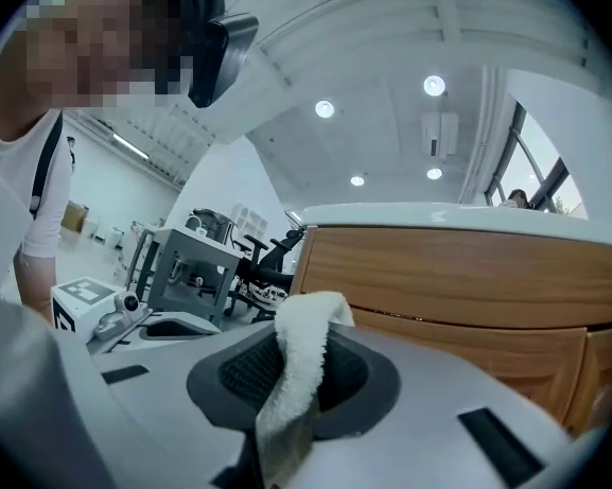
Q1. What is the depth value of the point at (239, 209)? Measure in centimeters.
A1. about 408.0cm

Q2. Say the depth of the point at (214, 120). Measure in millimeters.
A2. about 2361mm

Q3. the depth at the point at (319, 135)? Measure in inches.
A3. about 227.8in

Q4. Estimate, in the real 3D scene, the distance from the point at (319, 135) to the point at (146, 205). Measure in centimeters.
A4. about 706.3cm

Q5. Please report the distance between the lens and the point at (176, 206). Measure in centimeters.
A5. about 231.4cm

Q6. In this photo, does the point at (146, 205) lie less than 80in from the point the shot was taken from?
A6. no

